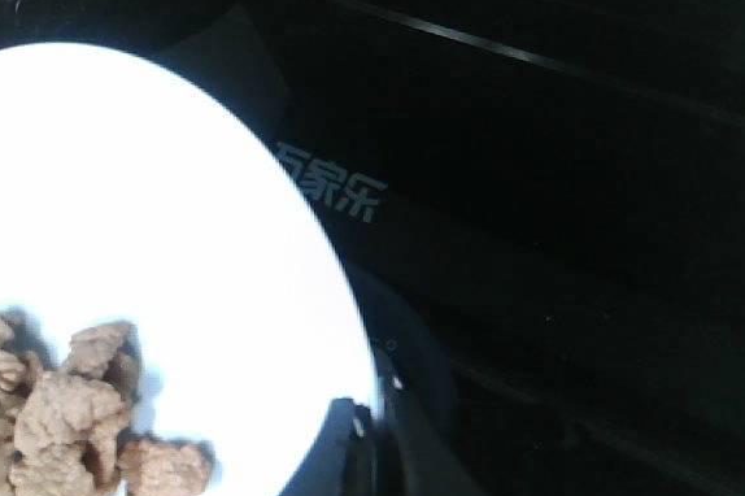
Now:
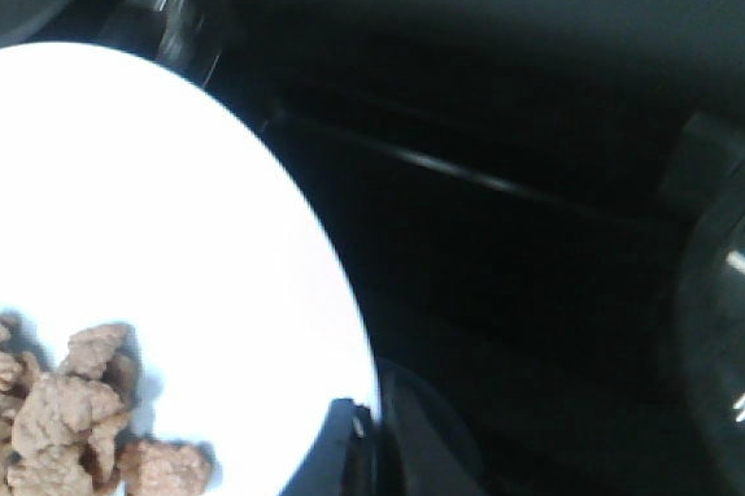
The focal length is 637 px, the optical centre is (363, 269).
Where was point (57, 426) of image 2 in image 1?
moved
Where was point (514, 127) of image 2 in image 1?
out of view
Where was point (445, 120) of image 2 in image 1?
out of view
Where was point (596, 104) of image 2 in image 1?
out of view
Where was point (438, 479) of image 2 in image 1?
on the gripper
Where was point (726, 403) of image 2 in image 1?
out of view
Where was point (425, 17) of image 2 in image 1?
out of view
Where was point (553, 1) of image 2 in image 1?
out of view
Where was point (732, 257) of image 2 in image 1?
out of view
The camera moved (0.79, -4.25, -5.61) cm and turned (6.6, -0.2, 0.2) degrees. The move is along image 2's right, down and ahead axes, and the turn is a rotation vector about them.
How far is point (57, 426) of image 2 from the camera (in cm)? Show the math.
Same point in image 1: it moved, so can't triangulate
Depth ≈ 13.6 cm
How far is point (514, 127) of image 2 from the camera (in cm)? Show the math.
Same point in image 1: out of view, so can't triangulate
Depth ≈ 29.7 cm
